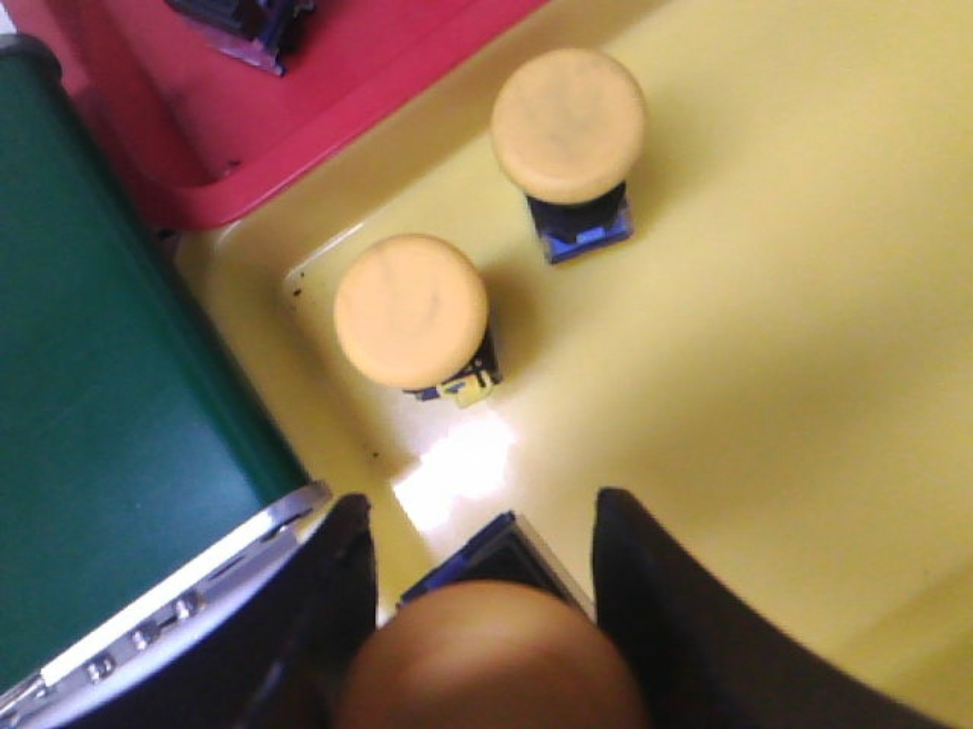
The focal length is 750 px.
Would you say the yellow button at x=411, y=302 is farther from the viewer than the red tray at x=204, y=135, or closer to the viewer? Closer
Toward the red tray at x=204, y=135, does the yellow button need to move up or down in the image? Up
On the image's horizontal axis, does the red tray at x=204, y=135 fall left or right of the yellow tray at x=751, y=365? Left
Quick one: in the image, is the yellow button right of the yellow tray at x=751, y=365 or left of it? Left
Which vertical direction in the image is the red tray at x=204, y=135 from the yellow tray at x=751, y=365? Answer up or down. Up
